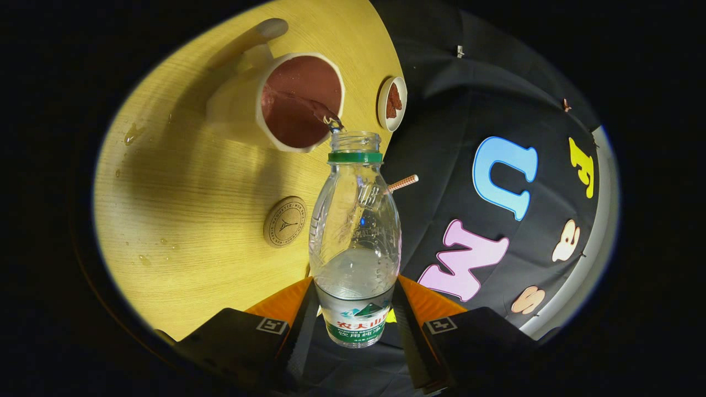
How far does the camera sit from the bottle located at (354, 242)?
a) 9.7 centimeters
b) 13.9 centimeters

a) 9.7 centimeters

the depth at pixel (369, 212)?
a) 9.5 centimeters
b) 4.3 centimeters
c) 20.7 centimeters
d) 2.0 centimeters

a) 9.5 centimeters

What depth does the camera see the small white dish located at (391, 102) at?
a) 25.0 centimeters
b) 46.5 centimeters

b) 46.5 centimeters

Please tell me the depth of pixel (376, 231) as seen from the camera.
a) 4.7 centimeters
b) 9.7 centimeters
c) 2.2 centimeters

b) 9.7 centimeters

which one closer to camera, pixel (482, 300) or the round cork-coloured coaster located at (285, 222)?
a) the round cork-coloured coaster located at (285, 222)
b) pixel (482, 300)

a) the round cork-coloured coaster located at (285, 222)

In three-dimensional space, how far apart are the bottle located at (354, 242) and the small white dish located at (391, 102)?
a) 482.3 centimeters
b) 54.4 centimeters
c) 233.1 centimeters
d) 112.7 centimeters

b) 54.4 centimeters

